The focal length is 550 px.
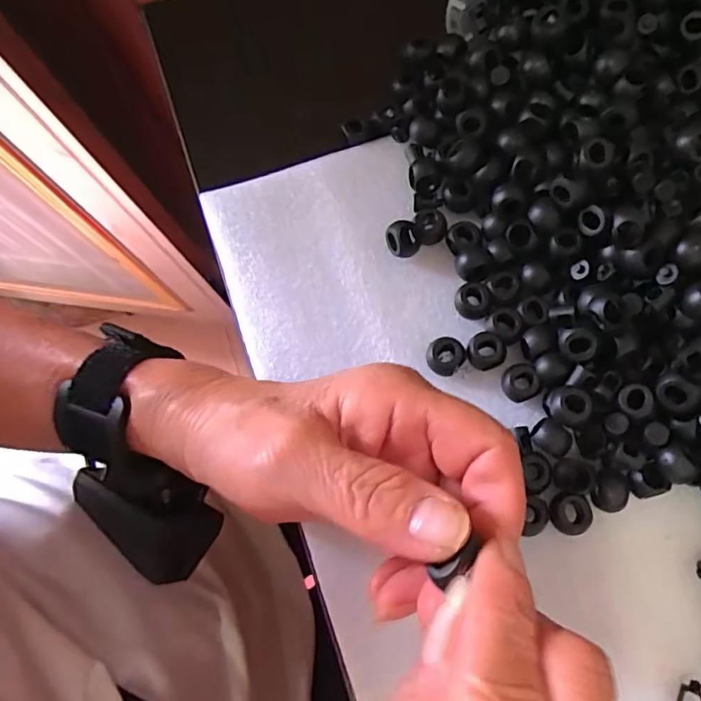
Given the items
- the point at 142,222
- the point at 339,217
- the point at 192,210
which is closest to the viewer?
the point at 339,217

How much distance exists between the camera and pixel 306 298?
10.77 inches

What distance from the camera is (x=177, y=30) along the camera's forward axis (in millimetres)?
380

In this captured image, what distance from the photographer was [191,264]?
775 mm

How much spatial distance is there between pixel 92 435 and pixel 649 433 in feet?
0.73

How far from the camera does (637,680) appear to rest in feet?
0.68

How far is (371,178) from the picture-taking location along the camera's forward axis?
0.946 ft

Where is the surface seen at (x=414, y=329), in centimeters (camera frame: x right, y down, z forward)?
(3.3, -1.1, 26.1)

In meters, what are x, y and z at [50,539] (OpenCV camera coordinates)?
(-0.151, 0.098, 0.326)

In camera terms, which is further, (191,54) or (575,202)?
(191,54)

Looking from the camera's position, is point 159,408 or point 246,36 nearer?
point 159,408

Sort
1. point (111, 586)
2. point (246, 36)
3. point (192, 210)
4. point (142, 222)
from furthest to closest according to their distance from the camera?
point (192, 210) > point (142, 222) > point (246, 36) > point (111, 586)

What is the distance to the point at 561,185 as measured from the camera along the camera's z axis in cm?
23.3

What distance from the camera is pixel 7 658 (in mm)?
257

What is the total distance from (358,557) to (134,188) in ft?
1.73

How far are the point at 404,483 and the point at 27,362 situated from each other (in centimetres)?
17.1

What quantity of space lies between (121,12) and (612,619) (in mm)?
597

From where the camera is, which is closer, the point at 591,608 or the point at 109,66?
the point at 591,608

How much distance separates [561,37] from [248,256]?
184 millimetres

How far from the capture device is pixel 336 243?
279 mm

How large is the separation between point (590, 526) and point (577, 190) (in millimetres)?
145

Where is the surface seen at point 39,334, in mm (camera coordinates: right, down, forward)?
(-123, -7, 254)

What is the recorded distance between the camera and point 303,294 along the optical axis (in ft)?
0.90
